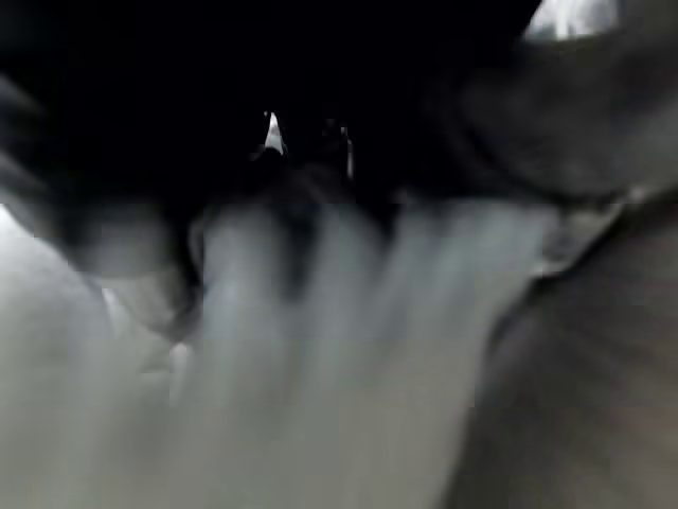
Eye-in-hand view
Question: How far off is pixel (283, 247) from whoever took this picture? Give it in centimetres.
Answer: Close to 6.6 cm.

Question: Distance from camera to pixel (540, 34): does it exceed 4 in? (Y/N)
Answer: N

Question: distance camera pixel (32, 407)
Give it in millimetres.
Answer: Roughly 78 mm from the viewpoint.

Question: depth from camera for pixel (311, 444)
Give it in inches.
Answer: I'd say 2.0 in.

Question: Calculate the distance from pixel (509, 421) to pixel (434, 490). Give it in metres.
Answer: Straight line: 0.021 m.

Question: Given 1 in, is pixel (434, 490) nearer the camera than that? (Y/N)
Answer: N

